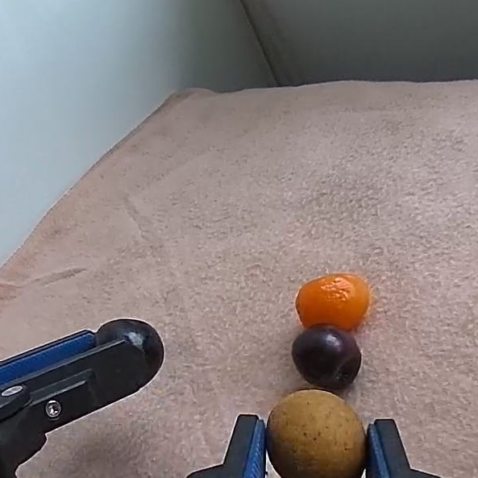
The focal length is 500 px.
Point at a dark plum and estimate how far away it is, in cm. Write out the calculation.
Position in the image: (326, 352)
Opposite edges: (294, 343), (358, 370)
Apparent size = sqrt((358 - 294)^2 + (370 - 343)^2) = 69 px
Real size ≈ 2.4 cm
Distance from the camera = focal length * real size / apparent size = 500 * 2.4 / 69 = 17.4 cm
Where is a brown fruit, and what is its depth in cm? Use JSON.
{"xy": [313, 429], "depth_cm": 11.3}
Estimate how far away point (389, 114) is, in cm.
28.2
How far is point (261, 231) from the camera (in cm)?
25.3
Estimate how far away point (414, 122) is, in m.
0.27
